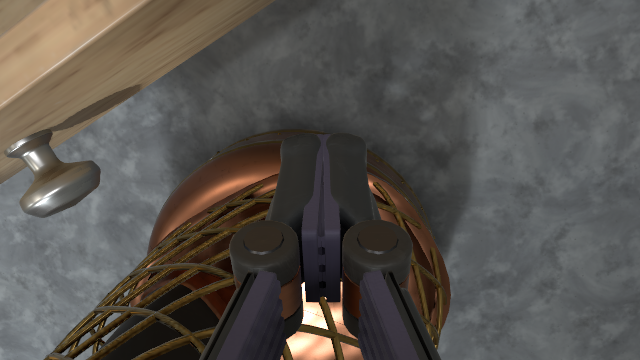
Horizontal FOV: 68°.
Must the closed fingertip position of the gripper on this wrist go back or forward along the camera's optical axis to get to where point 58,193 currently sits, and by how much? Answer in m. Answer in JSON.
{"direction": "forward", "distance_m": 0.054}

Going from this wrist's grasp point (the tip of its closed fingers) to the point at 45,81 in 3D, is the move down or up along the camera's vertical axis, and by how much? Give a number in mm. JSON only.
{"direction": "up", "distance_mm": 32}

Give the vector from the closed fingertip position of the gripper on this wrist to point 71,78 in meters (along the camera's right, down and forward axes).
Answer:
(-0.080, -0.036, 0.014)

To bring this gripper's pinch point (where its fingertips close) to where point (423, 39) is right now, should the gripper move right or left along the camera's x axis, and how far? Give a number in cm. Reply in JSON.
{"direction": "right", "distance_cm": 19.0}

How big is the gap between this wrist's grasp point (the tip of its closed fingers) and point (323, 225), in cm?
2.8

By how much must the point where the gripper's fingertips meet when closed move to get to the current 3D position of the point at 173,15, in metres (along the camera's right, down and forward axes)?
(-0.047, -0.056, 0.013)

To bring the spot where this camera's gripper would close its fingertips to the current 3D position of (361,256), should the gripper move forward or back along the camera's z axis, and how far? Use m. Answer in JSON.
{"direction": "back", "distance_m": 0.040}

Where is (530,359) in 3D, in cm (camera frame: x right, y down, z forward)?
(46.5, 39.7, 104.9)

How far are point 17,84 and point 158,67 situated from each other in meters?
0.083

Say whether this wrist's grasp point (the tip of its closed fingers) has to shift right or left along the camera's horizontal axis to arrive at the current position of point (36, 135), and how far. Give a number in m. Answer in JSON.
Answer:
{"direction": "left", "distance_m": 0.117}

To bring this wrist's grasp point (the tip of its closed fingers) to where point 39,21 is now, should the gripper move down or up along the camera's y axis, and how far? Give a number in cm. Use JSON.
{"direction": "up", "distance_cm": 4.7}

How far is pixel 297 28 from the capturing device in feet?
2.948

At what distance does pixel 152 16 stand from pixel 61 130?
0.114 m

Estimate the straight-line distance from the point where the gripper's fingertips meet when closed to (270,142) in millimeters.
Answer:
692

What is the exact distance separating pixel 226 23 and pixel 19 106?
9.3 centimetres

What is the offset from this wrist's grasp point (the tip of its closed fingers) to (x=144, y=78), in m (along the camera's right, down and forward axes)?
(-0.082, -0.051, 0.083)

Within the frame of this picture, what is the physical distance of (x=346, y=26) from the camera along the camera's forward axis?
0.887 metres

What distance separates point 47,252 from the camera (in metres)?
1.113

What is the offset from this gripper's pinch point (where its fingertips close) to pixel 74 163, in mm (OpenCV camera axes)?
(-105, -11, 65)

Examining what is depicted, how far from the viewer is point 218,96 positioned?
0.955m
